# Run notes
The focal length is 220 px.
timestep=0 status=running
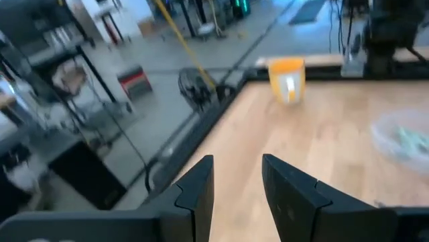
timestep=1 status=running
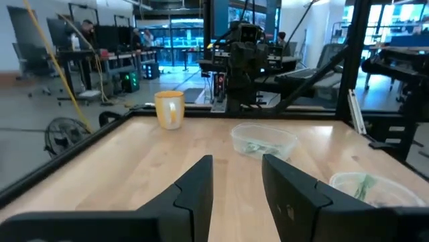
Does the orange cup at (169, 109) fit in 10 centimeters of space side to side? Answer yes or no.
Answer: Yes
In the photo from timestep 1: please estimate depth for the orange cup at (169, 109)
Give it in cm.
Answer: 60.7 centimeters
